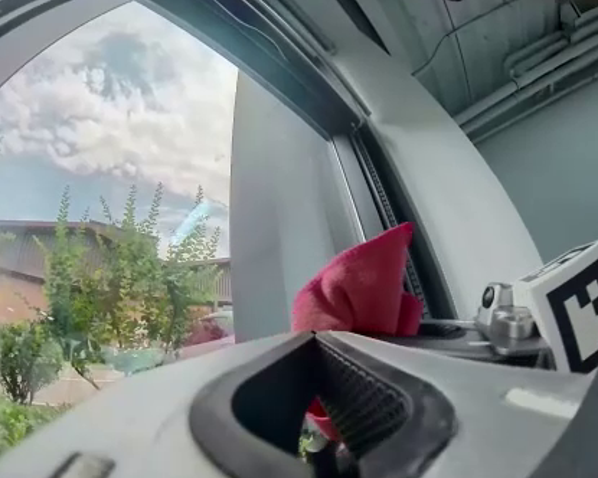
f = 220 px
Q: am i right that pixel <496, 97> is further from camera than the cloth at <359, 287>
A: No B: Yes
A: B
Q: Depth estimate for pixel <273, 151>, please.
A: 231.4 cm B: 106.2 cm
A: B
Q: Need depth of pixel <483, 330> from the camera.
A: 11.9 cm B: 6.5 cm
A: A
Q: Please determine whether pixel <244, 177> is closer to the camera than pixel <150, 210>.
A: No B: Yes
A: B
Q: I wonder if pixel <505, 160> is further away from the camera than pixel <471, 277>.
A: No B: Yes
A: B
Q: distance pixel <505, 160> and the cloth at <359, 287>
A: 123.2 cm B: 238.6 cm
A: B
